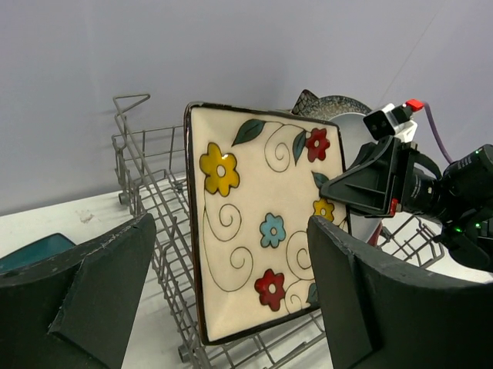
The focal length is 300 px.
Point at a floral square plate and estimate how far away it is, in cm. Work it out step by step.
Location: (259, 165)
Edges: (261, 111), (277, 324)
Size in pixels = √((277 - 261)² + (324 - 111)²) = 214 px
Real size ≈ 21.2 cm
Depth = focal length · real size / size in pixels = 300 · 21.2 / 214 = 29.7 cm
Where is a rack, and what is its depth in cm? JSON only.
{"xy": [152, 147], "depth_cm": 63.0}
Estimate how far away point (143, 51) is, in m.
0.49
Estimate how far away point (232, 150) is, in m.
0.29
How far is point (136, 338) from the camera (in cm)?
48.3
